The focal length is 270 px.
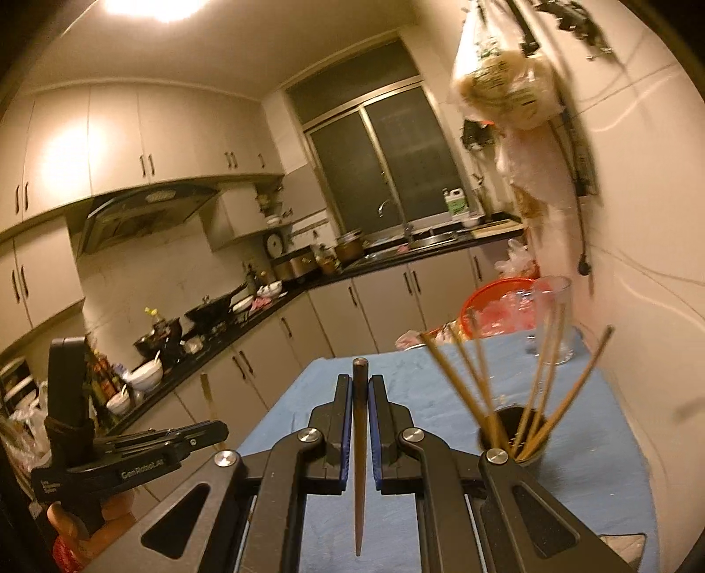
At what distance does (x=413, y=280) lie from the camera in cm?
154.8

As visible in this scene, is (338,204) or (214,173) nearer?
(214,173)

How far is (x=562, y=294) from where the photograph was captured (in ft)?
1.160

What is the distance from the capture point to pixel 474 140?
1.444m

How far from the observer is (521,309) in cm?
71.2

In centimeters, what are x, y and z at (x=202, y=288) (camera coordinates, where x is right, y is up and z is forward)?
(-105.3, 16.1, 164.8)

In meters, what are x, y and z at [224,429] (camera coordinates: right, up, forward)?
(-0.114, -0.102, 0.199)

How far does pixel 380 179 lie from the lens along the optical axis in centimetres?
195.9

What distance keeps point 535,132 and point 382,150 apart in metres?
1.660

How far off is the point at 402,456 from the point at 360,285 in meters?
1.621

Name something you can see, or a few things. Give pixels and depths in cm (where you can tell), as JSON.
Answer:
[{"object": "darker brown tapered chopstick", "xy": [359, 441]}, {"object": "kitchen counter", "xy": [247, 326], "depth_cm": 133.1}]

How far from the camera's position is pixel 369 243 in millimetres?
2196

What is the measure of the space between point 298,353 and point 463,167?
1703mm

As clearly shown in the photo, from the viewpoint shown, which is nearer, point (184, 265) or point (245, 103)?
point (184, 265)

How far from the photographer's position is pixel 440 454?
6.9 cm

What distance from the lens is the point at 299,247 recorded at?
232.8 centimetres

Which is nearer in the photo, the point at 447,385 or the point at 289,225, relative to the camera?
the point at 447,385

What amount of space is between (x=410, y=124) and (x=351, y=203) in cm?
82.4
